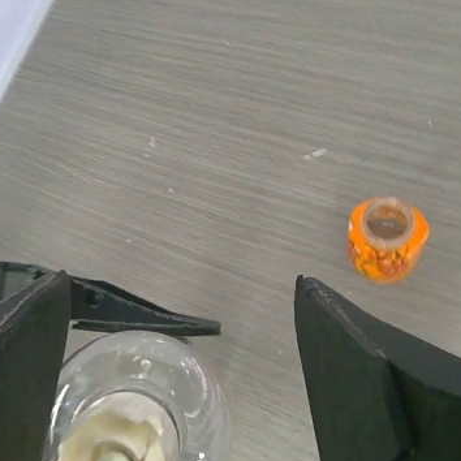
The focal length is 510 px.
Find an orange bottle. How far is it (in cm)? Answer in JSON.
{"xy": [388, 228], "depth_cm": 39.1}
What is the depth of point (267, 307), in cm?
49.9
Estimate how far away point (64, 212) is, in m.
0.606
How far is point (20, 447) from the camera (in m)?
0.109
